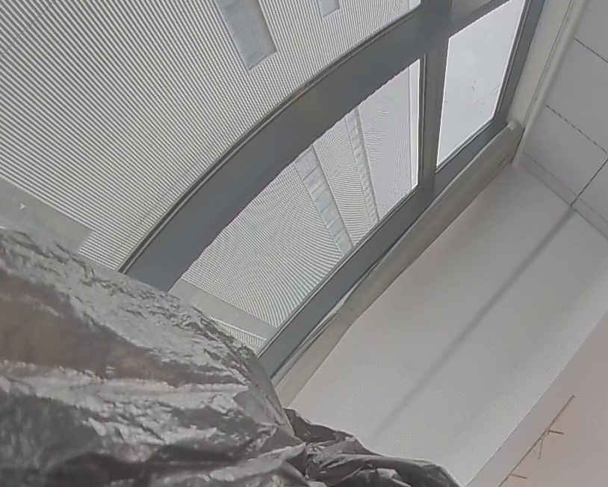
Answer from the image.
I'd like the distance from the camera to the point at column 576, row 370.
It's about 1.31 m away.

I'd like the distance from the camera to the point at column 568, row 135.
2.24 m.

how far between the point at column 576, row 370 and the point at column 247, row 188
It comes to 1.51 m.

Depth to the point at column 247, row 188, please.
1.35 m.

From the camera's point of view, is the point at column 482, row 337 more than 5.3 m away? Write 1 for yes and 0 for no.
0

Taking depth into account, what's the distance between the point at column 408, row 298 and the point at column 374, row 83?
The distance is about 1.79 m.

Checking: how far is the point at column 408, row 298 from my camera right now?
It's about 2.81 m away.

